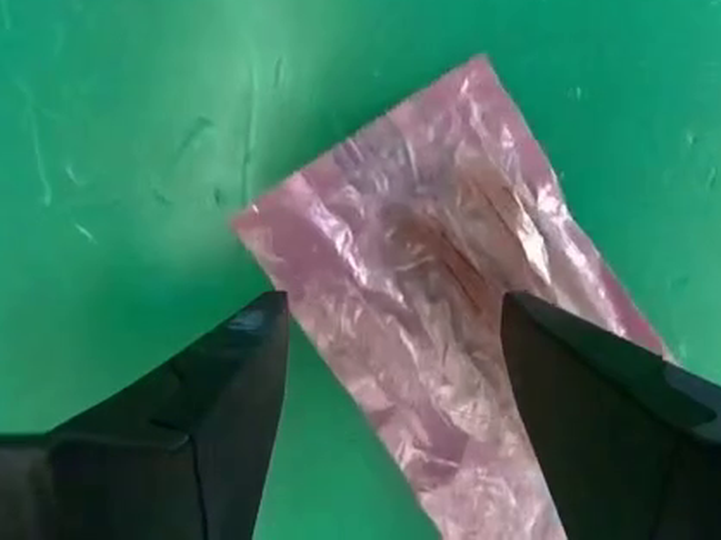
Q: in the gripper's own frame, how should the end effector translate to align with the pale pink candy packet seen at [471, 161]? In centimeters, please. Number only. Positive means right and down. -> [1.3, -2.7]
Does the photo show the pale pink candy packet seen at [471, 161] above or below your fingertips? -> above
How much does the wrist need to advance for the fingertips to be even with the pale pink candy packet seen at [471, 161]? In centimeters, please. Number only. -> 2.0
